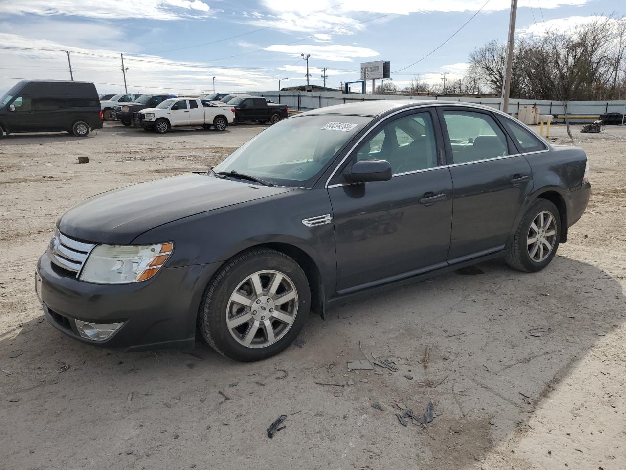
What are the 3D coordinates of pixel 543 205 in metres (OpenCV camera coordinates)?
(2.22, -0.29, 4.90)

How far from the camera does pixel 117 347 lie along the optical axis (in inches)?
119

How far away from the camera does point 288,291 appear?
135 inches

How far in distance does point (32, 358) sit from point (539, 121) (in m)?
38.5

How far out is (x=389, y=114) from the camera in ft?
13.3

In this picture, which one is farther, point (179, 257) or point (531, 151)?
point (531, 151)

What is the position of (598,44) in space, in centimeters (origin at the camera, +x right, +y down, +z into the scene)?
(3083, -2055, 5484)

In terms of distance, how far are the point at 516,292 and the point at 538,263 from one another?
0.59 metres

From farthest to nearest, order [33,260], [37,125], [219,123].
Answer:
[219,123]
[37,125]
[33,260]

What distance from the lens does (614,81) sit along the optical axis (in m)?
56.3

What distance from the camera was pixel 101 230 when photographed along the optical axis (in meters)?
3.11

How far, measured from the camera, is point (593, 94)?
2200 inches

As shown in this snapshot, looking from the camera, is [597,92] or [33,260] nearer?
[33,260]

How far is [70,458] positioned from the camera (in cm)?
252

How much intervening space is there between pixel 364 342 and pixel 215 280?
1244 millimetres

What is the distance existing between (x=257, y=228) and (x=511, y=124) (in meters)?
2.98

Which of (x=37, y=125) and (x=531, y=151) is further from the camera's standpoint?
(x=37, y=125)

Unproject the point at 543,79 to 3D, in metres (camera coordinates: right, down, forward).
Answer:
(26.11, -17.63, 57.56)

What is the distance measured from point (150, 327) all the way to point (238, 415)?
0.74m

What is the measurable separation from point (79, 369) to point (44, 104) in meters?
21.5

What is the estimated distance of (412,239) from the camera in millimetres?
3977

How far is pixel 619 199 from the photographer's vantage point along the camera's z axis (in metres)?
8.80

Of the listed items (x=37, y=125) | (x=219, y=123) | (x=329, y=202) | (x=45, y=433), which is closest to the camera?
(x=45, y=433)
